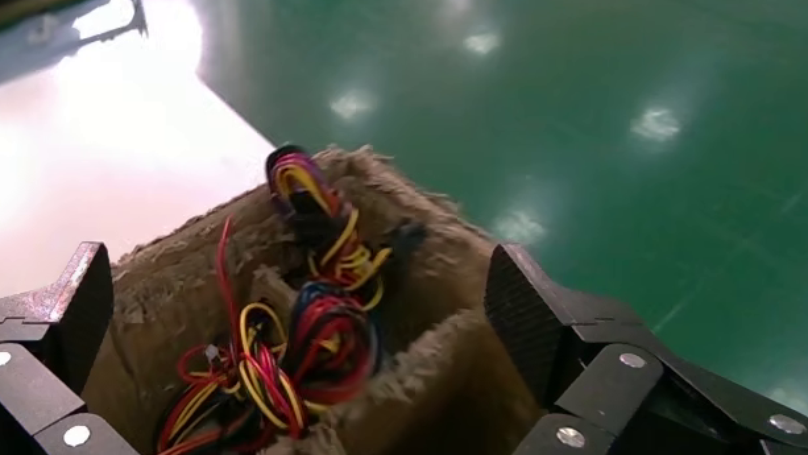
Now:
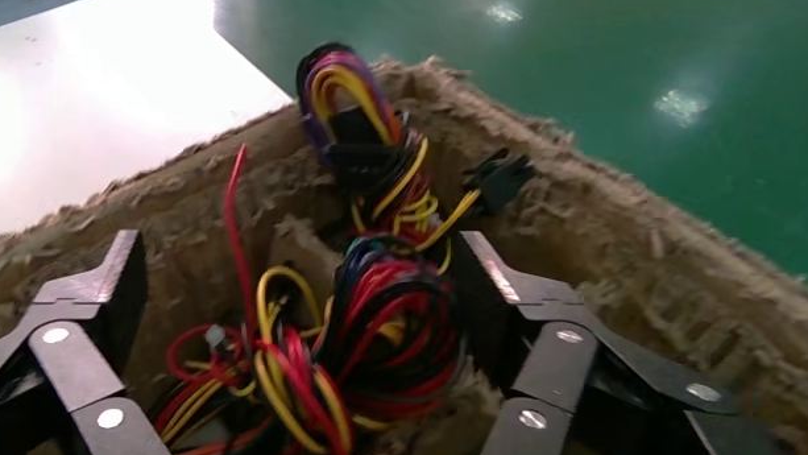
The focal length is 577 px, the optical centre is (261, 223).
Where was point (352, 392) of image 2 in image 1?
[304, 387]
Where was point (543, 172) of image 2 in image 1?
[438, 232]
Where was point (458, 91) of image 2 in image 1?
[382, 172]
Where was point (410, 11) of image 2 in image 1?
[387, 47]
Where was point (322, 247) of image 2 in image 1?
[286, 287]
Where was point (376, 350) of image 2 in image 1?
[319, 357]
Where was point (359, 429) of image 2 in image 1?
[308, 410]
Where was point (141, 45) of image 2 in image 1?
[138, 98]
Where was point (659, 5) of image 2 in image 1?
[619, 39]
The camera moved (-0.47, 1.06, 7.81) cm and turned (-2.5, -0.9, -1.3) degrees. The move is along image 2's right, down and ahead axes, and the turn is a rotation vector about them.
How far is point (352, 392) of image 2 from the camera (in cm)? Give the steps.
Match in image 1: (304, 387)
Lens distortion: small
Corrected for the turn = (304, 387) rotated by (2.5, 0.9, 1.3) degrees = (309, 361)
Disparity in x = 309 - 352 = -43 px
Pixels from centre = 309 - 261 = 48 px
Depth = (focal length * move right - pixels from centre * move ahead) / disparity = (577 * (-0.47) - 48 * 7.81) / (-43) = (-271.19 - 374.88) / (-43) = -646.07 / (-43) = 15.0 cm
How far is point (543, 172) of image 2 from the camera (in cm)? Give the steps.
Match in image 1: (438, 232)
Lens distortion: small
Corrected for the turn = (438, 232) rotated by (2.5, 0.9, 1.3) degrees = (448, 211)
Disparity in x = 448 - 543 = -95 px
Pixels from centre = 448 - 261 = 187 px
Depth = (focal length * move right - pixels from centre * move ahead) / disparity = (577 * (-0.47) - 187 * 7.81) / (-95) = (-271.19 - 1460.47) / (-95) = -1731.66 / (-95) = 18.2 cm
